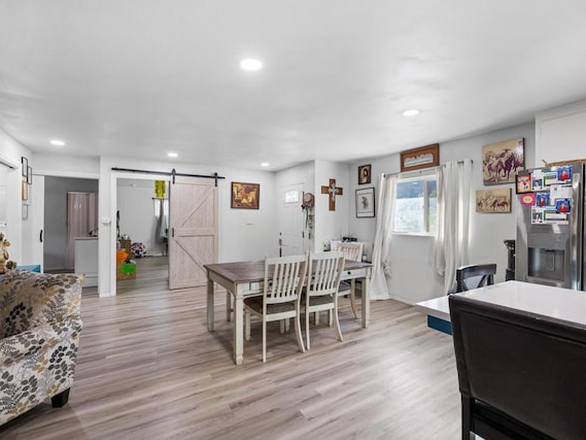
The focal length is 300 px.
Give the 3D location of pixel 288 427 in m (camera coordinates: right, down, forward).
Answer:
(-0.03, 1.27, 1.82)

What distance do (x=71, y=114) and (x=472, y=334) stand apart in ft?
12.1

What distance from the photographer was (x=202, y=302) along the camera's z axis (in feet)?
14.8

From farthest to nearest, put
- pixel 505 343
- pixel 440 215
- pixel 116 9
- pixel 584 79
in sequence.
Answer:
pixel 440 215, pixel 584 79, pixel 116 9, pixel 505 343

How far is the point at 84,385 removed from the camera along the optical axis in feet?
7.27

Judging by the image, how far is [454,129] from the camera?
3462 millimetres

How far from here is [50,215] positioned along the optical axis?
6.99 meters

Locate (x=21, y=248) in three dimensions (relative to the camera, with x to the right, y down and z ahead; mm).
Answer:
(-3953, 418, 4160)

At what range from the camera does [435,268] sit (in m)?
4.09

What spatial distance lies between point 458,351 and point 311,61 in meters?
1.82

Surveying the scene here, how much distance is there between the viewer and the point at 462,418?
105 centimetres

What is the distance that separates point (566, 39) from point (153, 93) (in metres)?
2.81

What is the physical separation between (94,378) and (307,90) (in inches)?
114

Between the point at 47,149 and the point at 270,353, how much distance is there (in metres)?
4.54

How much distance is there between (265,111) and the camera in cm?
287

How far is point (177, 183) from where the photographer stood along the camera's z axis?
5.38 metres

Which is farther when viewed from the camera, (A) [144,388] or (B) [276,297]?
(B) [276,297]

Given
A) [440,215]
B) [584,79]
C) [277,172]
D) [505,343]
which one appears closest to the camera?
[505,343]

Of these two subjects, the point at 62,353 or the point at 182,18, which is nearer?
the point at 182,18

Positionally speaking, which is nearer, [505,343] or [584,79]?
[505,343]

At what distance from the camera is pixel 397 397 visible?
215 cm

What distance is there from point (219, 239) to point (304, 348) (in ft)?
11.3

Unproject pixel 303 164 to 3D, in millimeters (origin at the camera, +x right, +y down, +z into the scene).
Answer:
(186, -1039, 5525)
